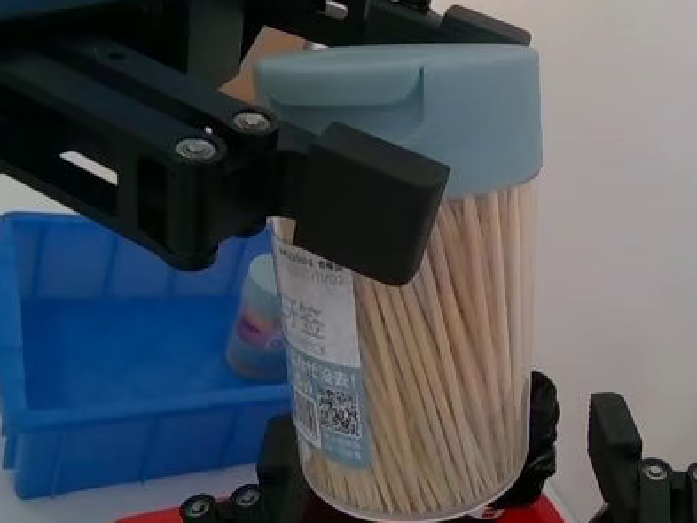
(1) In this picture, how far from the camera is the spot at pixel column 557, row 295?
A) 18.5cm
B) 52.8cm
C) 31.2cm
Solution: B
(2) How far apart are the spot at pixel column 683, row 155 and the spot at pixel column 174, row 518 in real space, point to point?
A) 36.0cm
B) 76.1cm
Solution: A
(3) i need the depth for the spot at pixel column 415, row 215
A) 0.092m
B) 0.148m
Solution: A
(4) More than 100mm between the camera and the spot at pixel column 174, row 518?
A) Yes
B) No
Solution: A
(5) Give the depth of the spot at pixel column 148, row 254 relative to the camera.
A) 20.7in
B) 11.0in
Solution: A
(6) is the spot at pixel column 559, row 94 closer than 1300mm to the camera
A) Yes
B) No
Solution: A
